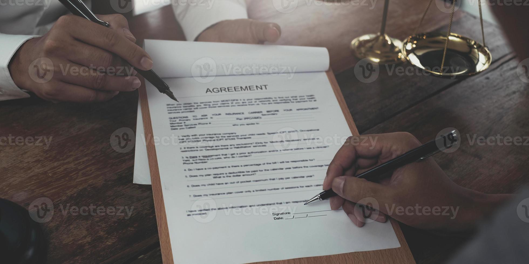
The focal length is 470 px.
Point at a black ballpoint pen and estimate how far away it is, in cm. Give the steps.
Pixel: (400, 161)
Edge pixels: (305, 203), (457, 135)
Size in pixels = sqrt((457 - 305)**2 + (203 - 135)**2) = 167 px
Actual size ~ 13.0 cm
Depth = focal length * actual size / size in pixels = 470 * 13.0 / 167 = 36.6 cm
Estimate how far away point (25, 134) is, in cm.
42.0
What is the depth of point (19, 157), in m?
0.400
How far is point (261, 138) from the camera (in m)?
0.416
